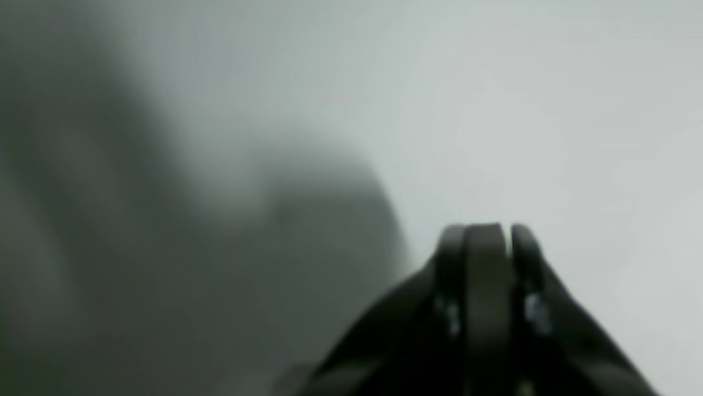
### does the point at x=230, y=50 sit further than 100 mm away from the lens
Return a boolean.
true

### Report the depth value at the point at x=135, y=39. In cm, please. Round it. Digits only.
24

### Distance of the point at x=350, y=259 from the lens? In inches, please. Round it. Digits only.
8

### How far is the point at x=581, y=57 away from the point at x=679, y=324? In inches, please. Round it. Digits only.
4

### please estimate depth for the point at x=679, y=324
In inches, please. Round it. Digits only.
6

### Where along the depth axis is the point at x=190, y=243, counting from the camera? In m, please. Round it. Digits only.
0.22

